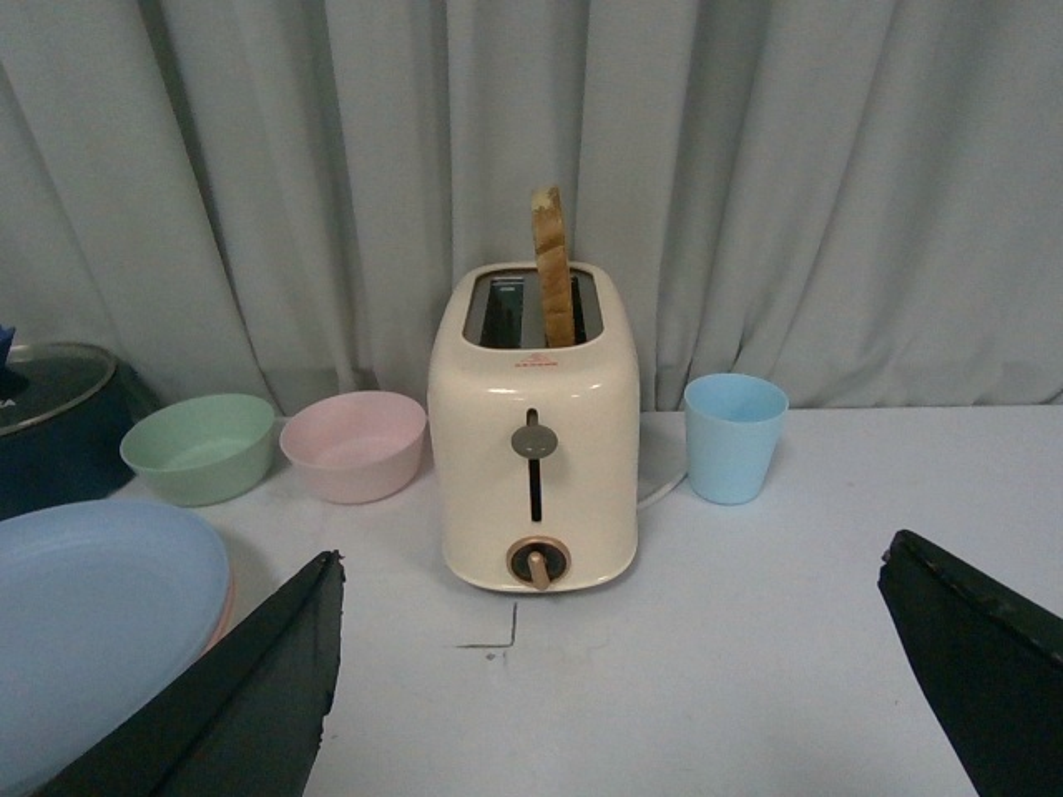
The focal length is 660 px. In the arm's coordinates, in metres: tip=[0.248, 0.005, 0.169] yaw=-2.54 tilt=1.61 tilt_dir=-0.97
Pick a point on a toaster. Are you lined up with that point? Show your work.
Toaster: at (532, 425)
Where the gripper would land if lowered straight down: below the picture
Offset right in the picture ≈ -0.012 m
Offset up in the picture ≈ 0.228 m
Picture right, in the arm's axes = (cos(yaw), sin(yaw)) = (cos(-2.54), sin(-2.54)) = (-0.824, -0.566)
Picture up, in the arm's axes = (-sin(yaw), cos(yaw)) = (0.566, -0.824)
Move = offset right * picture right + offset up * picture up = -0.012 * (-0.824, -0.566) + 0.228 * (0.566, -0.824) = (0.139, -0.181) m
New position = tip + move = (0.248, 0.005) + (0.139, -0.181) = (0.387, -0.176) m
Distance to move = sqrt(0.139^2 + (-0.181)^2) = 0.228 m
Lined up (within 0.02 m)? 0.228 >= 0.02, so no
